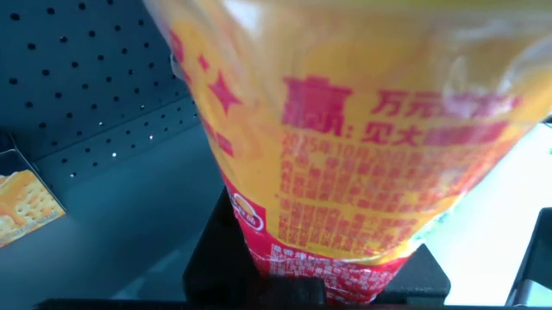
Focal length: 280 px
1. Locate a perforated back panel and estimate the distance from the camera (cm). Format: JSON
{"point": [78, 77], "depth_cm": 28.9}
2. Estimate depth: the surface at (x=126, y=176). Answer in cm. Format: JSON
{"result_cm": 36.9}
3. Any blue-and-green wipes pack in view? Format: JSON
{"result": false}
